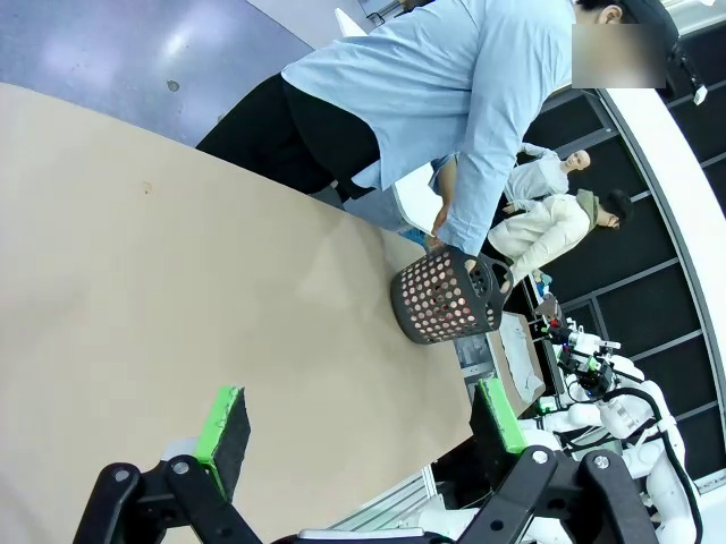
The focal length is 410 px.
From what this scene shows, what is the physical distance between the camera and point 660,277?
3648 mm

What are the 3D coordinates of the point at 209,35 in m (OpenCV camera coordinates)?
(-0.965, -1.531, 2.155)

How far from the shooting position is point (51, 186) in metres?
0.366

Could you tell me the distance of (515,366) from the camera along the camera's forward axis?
216.9 cm

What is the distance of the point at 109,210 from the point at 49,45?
157.2 cm

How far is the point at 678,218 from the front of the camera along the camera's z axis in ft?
11.461

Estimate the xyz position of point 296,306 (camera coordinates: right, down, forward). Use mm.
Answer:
(-108, 46, 669)

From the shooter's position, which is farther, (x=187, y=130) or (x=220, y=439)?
(x=187, y=130)

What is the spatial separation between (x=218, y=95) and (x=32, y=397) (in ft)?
7.131

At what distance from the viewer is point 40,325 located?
317 mm

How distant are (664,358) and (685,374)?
1.052 ft

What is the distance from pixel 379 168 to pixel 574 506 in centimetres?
78.5

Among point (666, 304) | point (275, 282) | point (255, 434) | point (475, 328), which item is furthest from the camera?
point (666, 304)

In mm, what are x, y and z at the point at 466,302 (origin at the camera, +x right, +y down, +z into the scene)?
(216, 49, 834)

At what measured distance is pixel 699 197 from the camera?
334.9 centimetres

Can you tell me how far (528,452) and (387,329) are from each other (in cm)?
79.4

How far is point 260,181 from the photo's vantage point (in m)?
0.701

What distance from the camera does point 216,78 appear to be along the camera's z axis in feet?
6.869

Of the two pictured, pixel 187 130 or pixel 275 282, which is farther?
pixel 187 130

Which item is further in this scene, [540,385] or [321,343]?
[540,385]

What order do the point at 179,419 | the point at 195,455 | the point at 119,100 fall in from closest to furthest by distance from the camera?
the point at 195,455 → the point at 179,419 → the point at 119,100

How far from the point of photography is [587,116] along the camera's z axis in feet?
14.194

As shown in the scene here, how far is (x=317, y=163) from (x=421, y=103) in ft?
0.787
